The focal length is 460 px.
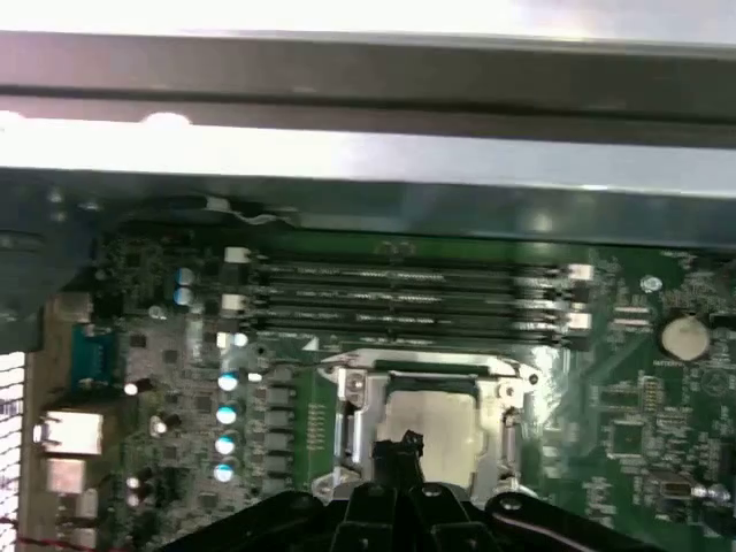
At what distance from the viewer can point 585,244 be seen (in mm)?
204

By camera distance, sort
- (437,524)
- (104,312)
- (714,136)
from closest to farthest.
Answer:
(714,136) < (437,524) < (104,312)

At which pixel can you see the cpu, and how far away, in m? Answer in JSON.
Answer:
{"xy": [434, 429], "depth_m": 0.204}

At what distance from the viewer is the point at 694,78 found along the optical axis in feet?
0.20

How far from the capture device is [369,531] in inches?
3.56

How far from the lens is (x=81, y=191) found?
0.15m

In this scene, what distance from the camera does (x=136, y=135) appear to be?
63mm

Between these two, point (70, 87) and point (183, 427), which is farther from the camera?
point (183, 427)

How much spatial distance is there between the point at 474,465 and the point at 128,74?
0.649 ft

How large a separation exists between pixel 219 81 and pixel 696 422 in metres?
0.25

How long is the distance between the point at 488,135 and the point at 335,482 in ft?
0.61

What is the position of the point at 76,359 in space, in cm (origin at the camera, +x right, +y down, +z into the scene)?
(-13.1, 3.5, 20.4)

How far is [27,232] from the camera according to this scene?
139mm

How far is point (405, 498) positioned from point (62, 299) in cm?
16.4

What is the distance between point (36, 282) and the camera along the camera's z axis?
14.9 centimetres

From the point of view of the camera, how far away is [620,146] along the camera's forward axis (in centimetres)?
6.1

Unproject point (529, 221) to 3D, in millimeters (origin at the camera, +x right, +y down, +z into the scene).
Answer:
(59, -22, 163)
